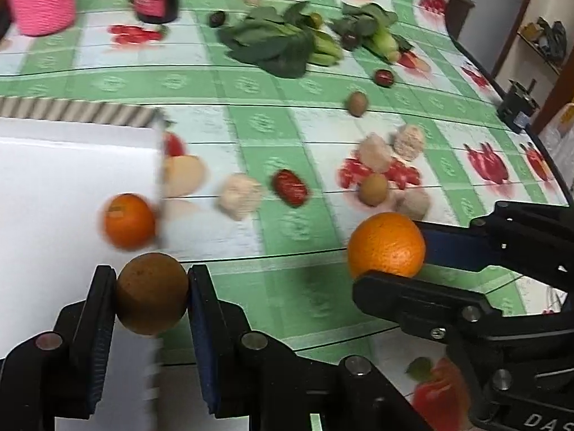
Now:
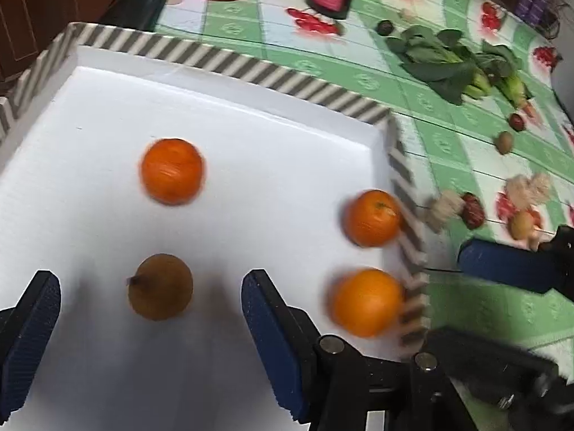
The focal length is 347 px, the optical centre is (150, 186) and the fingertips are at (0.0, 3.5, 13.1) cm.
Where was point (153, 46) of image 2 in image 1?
out of view
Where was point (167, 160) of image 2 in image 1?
out of view
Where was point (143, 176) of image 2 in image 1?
out of view
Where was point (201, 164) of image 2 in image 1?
out of view
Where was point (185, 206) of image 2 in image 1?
out of view
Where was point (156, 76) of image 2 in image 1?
out of view
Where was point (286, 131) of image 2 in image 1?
[61, 153]
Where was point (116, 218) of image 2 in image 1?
out of view
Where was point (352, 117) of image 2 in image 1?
[125, 126]
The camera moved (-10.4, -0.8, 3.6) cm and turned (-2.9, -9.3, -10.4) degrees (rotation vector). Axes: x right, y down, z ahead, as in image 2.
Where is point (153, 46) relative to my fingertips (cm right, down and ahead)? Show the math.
Match in image 1: out of view, so can't triangulate
Estimated depth ≈ 20.9 cm
Right of the camera ≈ 0.2 cm
Down from the camera ≈ -8.9 cm
Offset = (right, down, depth) - fingertips = (0.2, -8.9, 20.9) - (0.0, 3.5, 13.1) = (0.2, -12.4, 7.8) cm
Between the fingers? no
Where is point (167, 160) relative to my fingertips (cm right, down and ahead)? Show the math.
Match in image 1: out of view, so can't triangulate
Estimated depth ≈ 16.0 cm
Right of the camera = (x - centre x) · depth / focal length = (167 - 150) · 16.0 / 347 = 0.8 cm
Down from the camera = (y - centre y) · depth / focal length = (160 - 186) · 16.0 / 347 = -1.2 cm
Offset = (right, down, depth) - fingertips = (0.8, -1.2, 16.0) - (0.0, 3.5, 13.1) = (0.8, -4.7, 2.9) cm
Between the fingers? no
